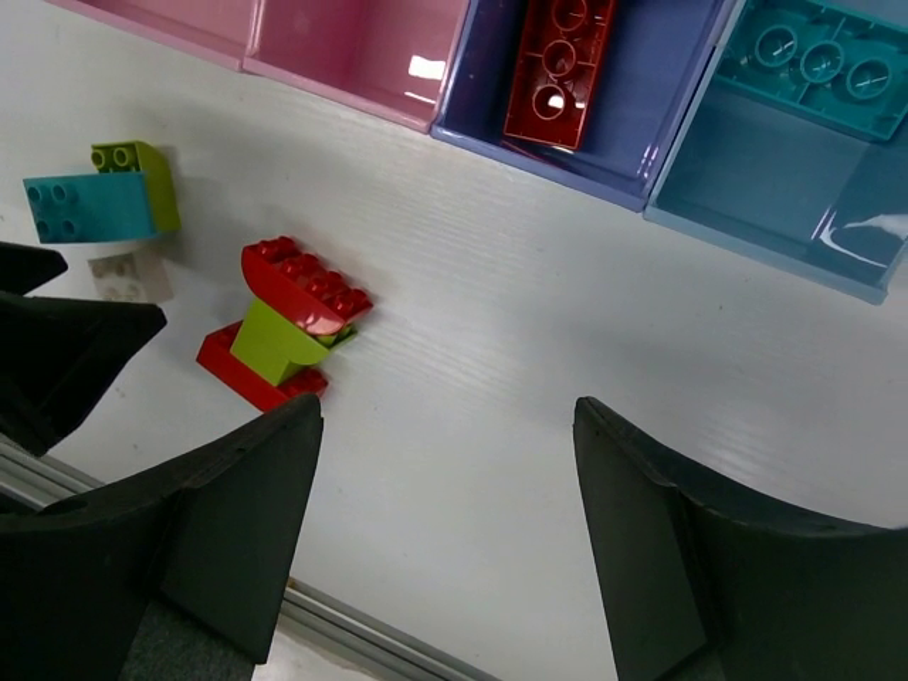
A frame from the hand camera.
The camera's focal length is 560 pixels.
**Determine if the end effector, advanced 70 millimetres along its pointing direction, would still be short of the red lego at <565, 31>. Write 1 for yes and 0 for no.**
1

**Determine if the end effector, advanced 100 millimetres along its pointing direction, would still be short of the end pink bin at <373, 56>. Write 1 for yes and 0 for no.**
1

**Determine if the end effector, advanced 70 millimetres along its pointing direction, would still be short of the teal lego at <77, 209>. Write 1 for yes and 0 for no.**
1

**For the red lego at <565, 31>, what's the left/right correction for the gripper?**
right 42 millimetres

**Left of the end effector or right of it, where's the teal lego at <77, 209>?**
left

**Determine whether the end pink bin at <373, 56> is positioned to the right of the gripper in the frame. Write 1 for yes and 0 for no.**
0

